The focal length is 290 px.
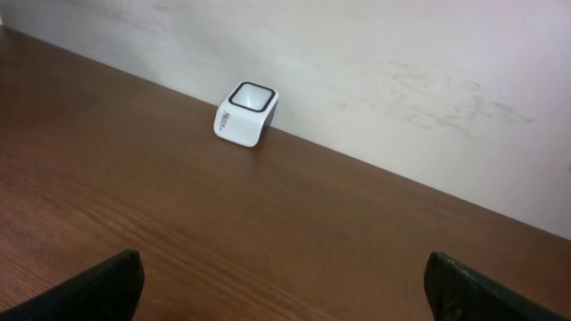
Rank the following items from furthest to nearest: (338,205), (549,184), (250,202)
(549,184)
(338,205)
(250,202)

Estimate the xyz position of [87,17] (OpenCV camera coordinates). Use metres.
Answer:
(-0.488, -0.355, 0.716)

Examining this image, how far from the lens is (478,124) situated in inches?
20.83

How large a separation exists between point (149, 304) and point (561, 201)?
0.700 m

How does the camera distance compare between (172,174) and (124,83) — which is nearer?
(172,174)

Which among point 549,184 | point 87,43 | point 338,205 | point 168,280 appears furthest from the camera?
point 87,43

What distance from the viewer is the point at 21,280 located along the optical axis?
0.241 metres

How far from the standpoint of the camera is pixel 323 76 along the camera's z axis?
58.6 cm

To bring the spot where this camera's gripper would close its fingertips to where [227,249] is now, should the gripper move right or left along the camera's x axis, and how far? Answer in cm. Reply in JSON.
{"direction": "left", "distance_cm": 6.2}

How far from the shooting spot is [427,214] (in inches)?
19.83

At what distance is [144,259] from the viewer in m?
0.287

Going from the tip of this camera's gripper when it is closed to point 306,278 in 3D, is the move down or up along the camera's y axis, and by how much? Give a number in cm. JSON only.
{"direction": "down", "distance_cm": 9.6}

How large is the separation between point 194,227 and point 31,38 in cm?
84.3

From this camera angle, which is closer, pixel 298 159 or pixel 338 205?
pixel 338 205

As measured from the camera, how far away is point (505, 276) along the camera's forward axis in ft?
1.340

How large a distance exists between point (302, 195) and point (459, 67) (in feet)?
1.169

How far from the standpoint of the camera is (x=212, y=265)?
30.2 centimetres

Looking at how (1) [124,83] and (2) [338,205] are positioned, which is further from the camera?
(1) [124,83]

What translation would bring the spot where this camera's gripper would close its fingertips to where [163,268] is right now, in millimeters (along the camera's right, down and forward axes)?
(-117, 73, 188)

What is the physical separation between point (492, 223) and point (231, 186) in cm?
48.4

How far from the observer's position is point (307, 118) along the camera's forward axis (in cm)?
63.4

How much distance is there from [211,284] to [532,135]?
58.4 centimetres

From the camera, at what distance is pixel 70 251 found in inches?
10.76

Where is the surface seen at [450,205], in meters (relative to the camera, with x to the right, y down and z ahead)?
(0.323, 0.089, 0.556)

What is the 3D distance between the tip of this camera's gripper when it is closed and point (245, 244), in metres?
0.255

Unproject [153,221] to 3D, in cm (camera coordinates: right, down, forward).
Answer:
(-15.0, 7.2, 33.2)

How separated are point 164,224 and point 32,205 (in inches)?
5.40
